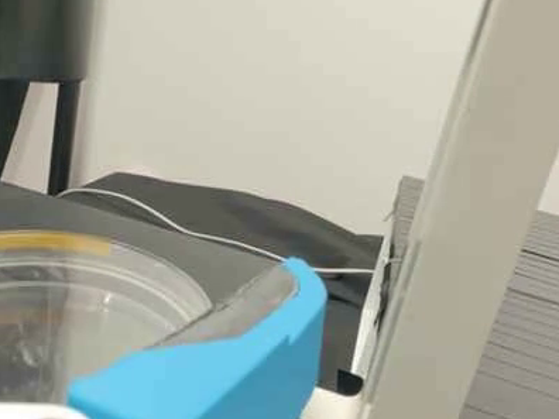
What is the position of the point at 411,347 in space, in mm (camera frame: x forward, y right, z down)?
(164, 33, 35)

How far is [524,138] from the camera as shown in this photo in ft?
0.46

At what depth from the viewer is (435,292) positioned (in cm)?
15.8

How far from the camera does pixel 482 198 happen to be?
0.484 feet

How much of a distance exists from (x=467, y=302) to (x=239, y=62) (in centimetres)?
69.2

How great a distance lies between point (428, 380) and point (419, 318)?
0.058 feet

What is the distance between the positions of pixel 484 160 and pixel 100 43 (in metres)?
0.78

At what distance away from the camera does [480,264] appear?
15.3cm

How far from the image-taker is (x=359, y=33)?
767 mm

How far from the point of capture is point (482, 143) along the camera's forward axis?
143 mm

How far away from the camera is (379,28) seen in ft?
2.50

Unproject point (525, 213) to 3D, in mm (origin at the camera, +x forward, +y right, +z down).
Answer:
(147, 55, 1)

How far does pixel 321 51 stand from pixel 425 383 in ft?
2.17

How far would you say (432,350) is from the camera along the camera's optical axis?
6.42 inches

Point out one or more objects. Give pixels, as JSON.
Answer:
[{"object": "clear petri dish", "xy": [19, 329]}]
